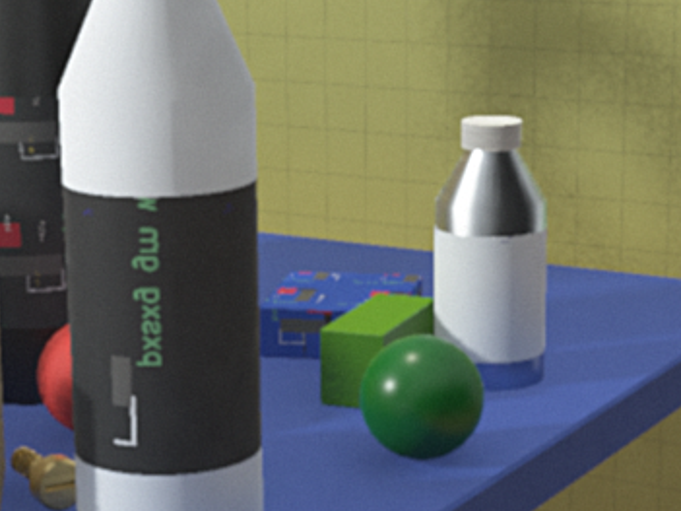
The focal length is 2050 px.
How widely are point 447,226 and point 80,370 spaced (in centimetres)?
29.0

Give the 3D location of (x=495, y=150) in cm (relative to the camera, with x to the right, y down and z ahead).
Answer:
(7.7, -5.2, 103.2)

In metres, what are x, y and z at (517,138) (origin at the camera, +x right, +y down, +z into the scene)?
(0.088, -0.058, 1.037)

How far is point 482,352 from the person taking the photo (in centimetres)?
104.1

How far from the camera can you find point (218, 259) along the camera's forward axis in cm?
78.3

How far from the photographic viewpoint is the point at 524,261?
1.035 metres

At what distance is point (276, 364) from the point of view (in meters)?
1.098

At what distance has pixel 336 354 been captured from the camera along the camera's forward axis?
1.014 m

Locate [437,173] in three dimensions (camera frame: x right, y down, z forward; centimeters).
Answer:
(6.9, -5.8, 146.4)

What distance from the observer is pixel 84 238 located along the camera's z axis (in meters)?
0.784

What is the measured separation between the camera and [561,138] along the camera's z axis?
1.411m

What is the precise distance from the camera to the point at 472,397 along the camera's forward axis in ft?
3.010

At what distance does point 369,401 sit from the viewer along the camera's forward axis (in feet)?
3.020
